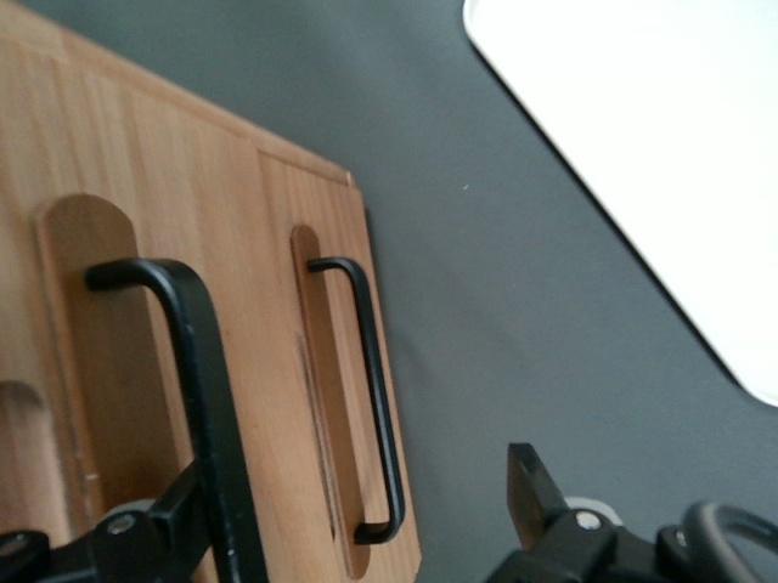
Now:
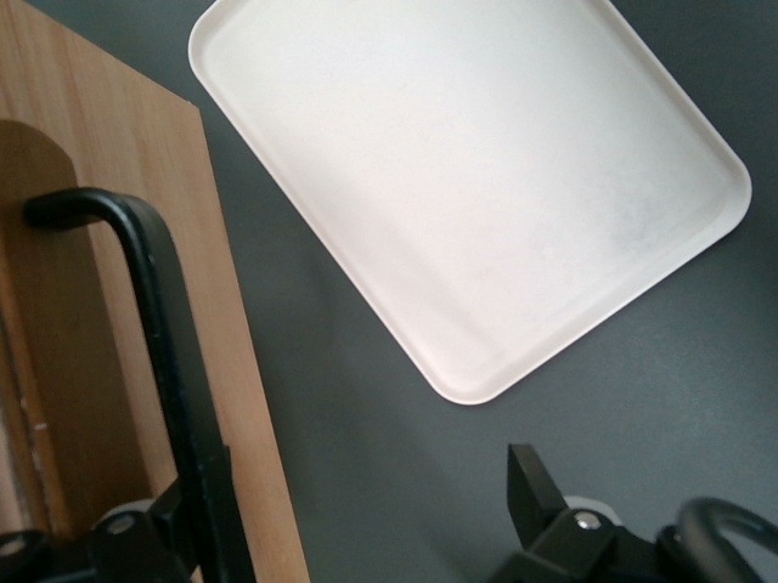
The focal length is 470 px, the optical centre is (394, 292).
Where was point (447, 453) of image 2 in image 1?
[745, 462]
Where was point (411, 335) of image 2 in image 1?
[709, 326]
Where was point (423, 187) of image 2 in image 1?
[738, 157]
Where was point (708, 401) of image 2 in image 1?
out of view
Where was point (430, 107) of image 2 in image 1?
[756, 63]
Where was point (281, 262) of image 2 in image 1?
[551, 241]
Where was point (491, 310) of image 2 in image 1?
out of view
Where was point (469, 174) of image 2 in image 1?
out of view
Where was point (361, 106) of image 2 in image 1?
[664, 65]
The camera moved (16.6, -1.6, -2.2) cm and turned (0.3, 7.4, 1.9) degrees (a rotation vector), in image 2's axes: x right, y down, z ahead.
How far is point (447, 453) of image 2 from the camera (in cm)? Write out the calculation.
Match in image 1: (745, 462)
Lens distortion: small
Without the rotation = (745, 462) rotated by (-0.3, -7.4, -1.9) degrees = (664, 441)
Disparity in x = 664 − 447 = 217 px
Pixels from centre = 664 − 394 = 270 px
Depth = (focal length × move right − pixels from centre × move ahead) / disparity = (470 × 16.6 − 270 × (-2.2)) / 217 = (7802 − (-594)) / 217 = 8396 / 217 = 38.7 cm
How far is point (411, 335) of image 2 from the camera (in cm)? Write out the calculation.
Match in image 1: (709, 326)
Lens distortion: small
Without the rotation = (709, 326) rotated by (-0.3, -7.4, -1.9) degrees = (629, 317)
Disparity in x = 629 − 411 = 218 px
Pixels from centre = 629 − 394 = 235 px
Depth = (focal length × move right − pixels from centre × move ahead) / disparity = (470 × 16.6 − 235 × (-2.2)) / 218 = (7802 − (-517)) / 218 = 8319 / 218 = 38.2 cm
